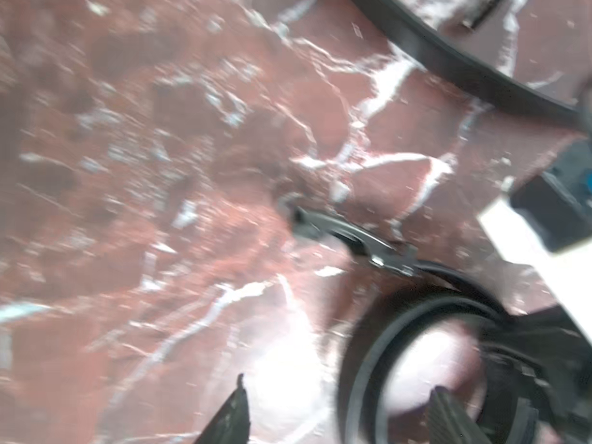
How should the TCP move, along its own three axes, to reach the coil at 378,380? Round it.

It's 2 cm right, 7 cm down and 6 cm forward.

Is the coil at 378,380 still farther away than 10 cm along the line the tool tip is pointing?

no

